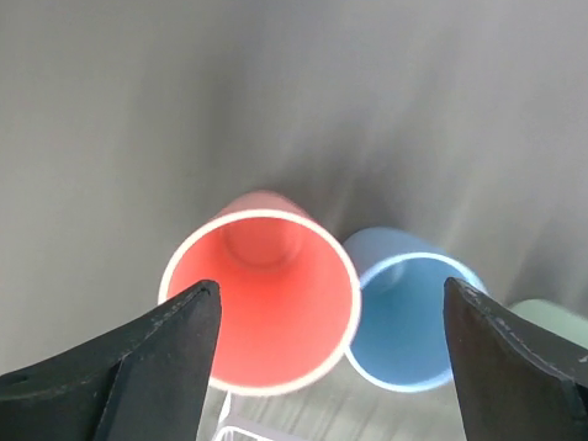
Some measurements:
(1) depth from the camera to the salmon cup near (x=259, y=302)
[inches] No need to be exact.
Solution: About 12 inches
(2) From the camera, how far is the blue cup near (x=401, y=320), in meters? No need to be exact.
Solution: About 0.30 meters
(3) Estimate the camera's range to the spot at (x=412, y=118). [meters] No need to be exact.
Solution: About 0.33 meters
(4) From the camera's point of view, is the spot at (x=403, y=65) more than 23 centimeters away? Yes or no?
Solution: Yes
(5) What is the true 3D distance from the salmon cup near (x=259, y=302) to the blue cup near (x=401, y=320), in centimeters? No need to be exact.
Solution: About 9 centimeters
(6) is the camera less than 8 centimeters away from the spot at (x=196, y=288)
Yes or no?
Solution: No
